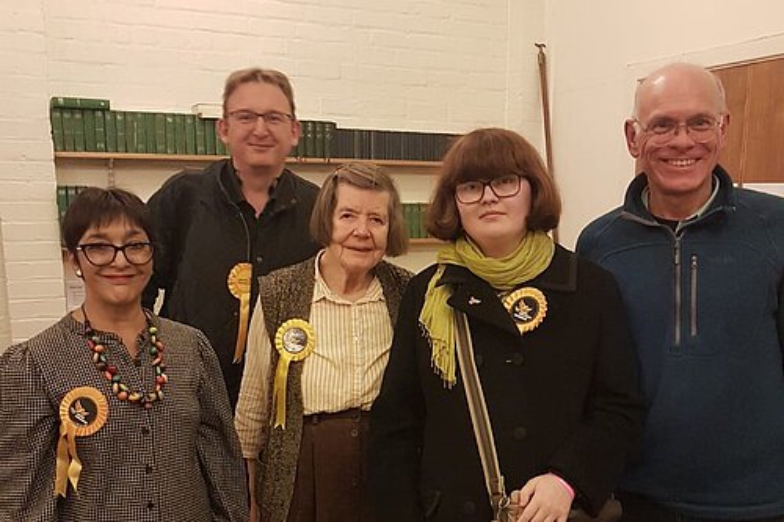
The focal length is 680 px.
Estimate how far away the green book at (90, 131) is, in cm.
400.8
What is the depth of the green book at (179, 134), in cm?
419.5
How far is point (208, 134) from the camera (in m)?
4.270
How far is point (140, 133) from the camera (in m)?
4.109
